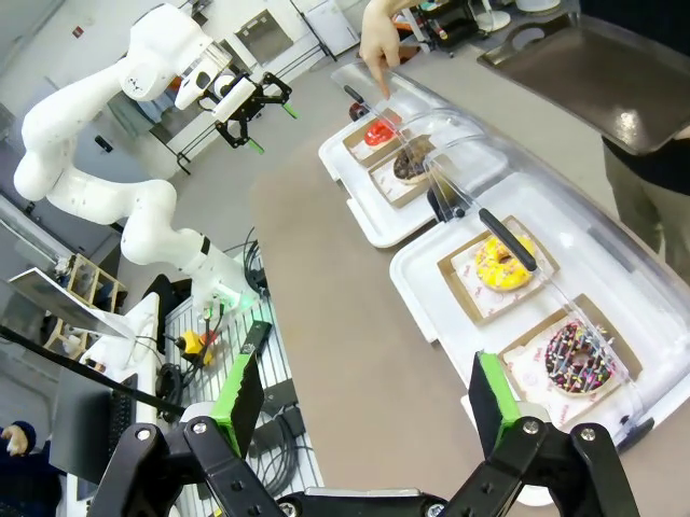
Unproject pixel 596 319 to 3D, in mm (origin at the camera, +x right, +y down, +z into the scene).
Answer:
(317, 66, 420)

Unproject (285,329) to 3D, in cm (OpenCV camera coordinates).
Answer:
(-11.6, 11.9, 74.2)

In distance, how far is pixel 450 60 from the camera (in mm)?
2843

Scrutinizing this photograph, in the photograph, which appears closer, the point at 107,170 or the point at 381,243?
the point at 381,243

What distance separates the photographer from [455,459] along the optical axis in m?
0.451

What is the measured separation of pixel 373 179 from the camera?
0.834m

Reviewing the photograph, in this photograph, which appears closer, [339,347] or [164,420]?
[339,347]

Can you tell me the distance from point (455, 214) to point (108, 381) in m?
0.699

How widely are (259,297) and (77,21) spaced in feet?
13.640

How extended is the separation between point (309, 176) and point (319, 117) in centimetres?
249.4

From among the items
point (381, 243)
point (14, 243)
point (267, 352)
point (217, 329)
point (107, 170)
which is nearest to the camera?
point (381, 243)

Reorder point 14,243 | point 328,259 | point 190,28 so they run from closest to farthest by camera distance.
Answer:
point 190,28
point 328,259
point 14,243

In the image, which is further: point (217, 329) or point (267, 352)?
point (217, 329)

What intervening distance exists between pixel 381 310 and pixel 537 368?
0.912ft

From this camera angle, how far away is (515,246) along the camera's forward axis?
355 millimetres

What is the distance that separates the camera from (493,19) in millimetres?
2715

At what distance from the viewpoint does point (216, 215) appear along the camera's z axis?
320.7cm

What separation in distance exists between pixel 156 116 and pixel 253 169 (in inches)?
58.77

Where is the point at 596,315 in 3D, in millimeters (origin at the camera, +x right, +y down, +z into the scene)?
(320, 61, 424)

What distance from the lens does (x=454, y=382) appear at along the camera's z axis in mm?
512

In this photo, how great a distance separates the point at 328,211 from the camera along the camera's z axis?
870mm

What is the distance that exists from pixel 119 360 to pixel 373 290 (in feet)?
3.221

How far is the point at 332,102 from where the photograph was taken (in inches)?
130.29
